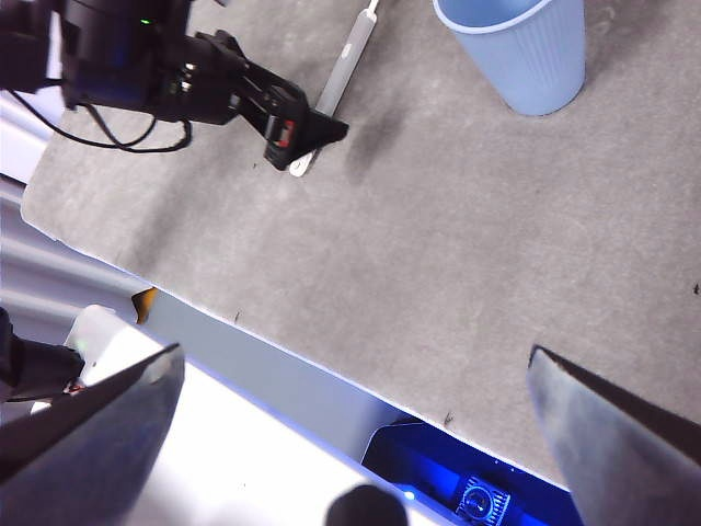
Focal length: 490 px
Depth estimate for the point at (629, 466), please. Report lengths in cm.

7.6 centimetres.

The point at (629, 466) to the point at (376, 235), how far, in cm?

32.5 centimetres.

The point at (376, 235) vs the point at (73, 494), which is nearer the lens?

The point at (73, 494).

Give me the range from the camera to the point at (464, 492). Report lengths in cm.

88.5 centimetres.

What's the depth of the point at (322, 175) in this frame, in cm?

44.7 centimetres.

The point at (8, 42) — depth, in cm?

28.0 centimetres.

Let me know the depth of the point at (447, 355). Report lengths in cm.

33.4 centimetres.

